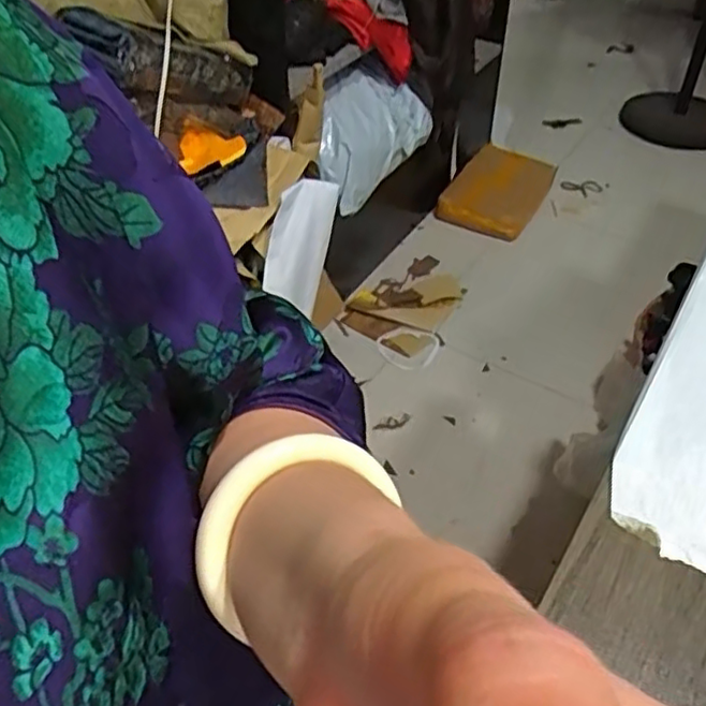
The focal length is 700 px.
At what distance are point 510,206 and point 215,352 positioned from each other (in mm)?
1474

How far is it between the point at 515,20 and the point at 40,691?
183.7 cm

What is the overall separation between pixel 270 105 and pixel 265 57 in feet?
0.244

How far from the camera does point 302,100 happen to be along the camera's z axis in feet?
3.444

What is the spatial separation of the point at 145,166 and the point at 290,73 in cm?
88.0

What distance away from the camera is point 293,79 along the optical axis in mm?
1079

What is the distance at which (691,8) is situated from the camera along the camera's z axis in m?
1.876

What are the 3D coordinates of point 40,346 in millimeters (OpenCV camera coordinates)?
(-94, -2, 210)

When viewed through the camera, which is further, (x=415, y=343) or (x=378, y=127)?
(x=415, y=343)

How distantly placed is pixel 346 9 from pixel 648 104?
4.287ft

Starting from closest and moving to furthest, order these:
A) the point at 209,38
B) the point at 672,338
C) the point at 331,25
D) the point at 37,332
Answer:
the point at 37,332 < the point at 672,338 < the point at 209,38 < the point at 331,25

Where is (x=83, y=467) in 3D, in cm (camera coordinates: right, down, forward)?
(-8.3, 3.5, 21.4)

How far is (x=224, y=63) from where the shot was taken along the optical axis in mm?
1027

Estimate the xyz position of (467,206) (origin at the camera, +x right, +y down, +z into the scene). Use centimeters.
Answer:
(27.7, -35.5, 169.3)

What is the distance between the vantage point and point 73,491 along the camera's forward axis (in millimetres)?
214

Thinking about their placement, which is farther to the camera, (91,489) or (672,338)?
(672,338)

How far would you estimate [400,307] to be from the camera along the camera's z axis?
1.568 meters

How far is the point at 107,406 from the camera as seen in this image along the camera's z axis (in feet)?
0.721

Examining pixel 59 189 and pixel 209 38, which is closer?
pixel 59 189

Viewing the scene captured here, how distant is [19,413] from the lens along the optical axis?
210 millimetres

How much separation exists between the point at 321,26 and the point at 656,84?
141.8 centimetres

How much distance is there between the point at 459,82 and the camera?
1377 millimetres

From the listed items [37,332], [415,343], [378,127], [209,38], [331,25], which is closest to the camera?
[37,332]
